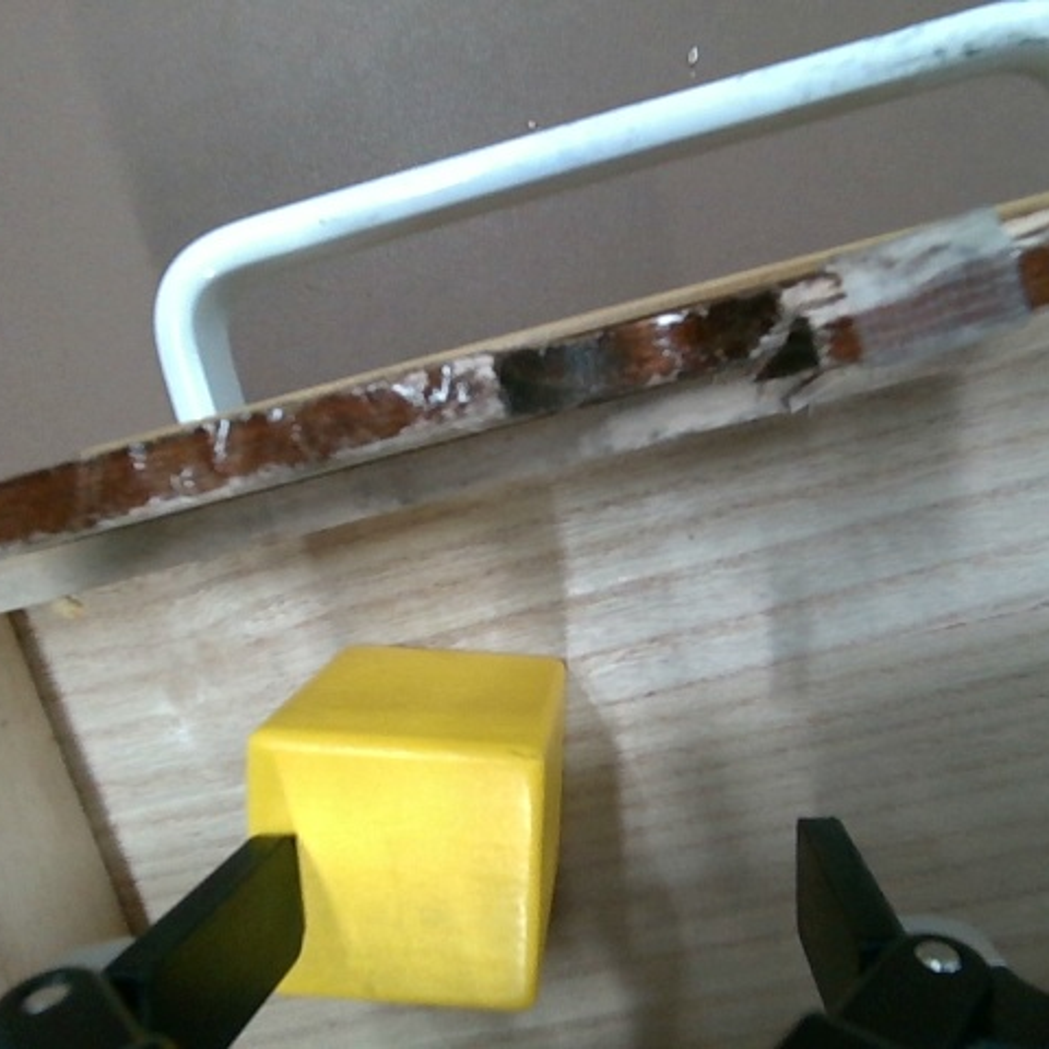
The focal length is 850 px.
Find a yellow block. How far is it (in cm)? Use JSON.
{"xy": [414, 820], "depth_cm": 14.0}
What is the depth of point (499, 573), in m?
0.178
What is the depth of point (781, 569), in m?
0.176
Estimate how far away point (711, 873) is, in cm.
19.0
